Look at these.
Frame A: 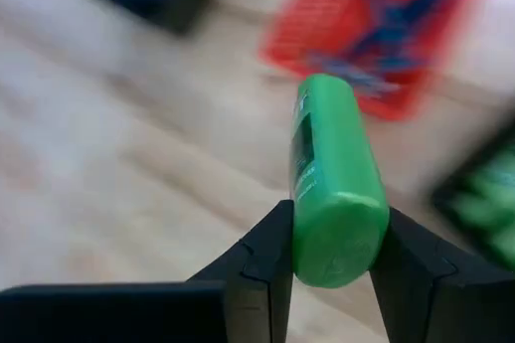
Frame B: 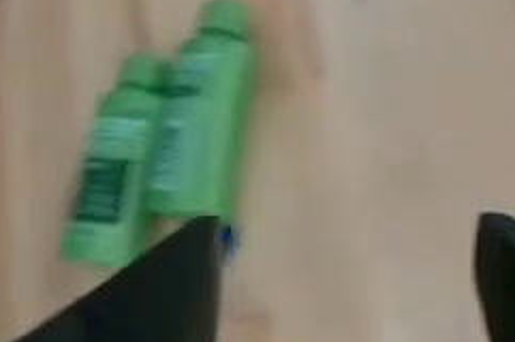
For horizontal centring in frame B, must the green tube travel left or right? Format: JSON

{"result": "right"}

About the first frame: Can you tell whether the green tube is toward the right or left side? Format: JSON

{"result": "right"}

